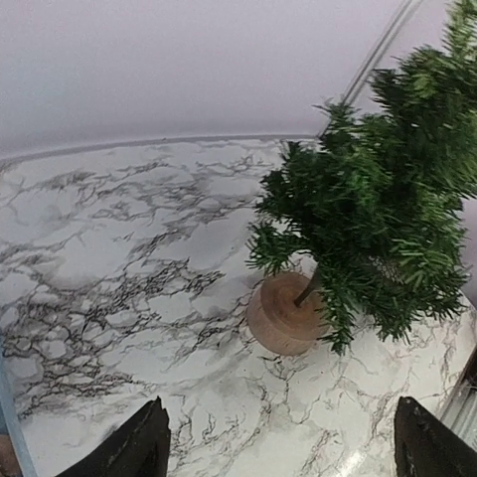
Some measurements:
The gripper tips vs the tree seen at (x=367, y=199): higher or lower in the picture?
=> lower
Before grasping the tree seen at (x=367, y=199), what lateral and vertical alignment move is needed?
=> 6.5 centimeters to the right, 1.8 centimeters up
